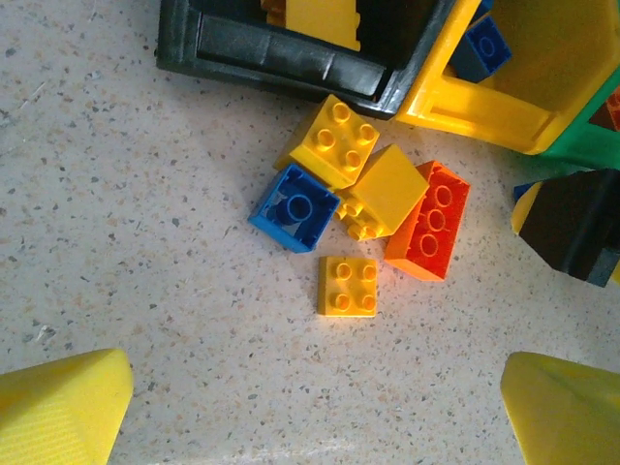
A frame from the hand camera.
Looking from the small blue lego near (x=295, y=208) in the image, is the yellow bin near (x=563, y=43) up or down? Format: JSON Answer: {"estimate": "up"}
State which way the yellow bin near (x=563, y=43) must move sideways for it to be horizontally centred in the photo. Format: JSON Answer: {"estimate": "left"}
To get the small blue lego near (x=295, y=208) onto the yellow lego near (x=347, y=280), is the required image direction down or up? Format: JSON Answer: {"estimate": "down"}
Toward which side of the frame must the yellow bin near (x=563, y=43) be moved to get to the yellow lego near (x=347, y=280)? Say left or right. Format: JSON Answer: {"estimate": "left"}
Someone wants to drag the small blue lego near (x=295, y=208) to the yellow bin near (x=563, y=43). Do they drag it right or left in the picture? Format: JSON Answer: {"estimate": "right"}
